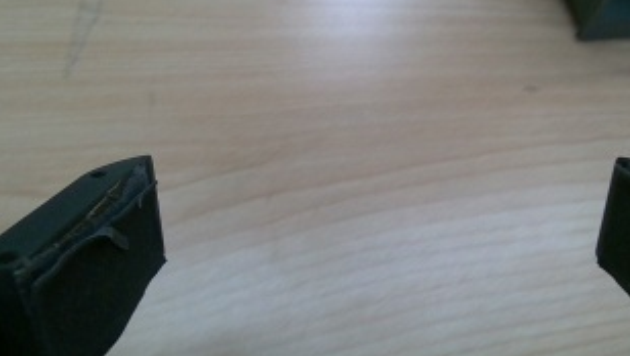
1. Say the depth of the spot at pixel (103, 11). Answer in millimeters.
~208 mm.
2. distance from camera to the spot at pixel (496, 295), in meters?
~0.144 m.
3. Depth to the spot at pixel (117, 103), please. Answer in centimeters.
~18.0 cm.
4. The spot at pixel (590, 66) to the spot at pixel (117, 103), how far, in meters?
~0.211 m.
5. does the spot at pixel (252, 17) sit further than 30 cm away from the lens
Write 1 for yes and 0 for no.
0
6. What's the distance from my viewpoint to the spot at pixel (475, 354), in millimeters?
~135 mm.
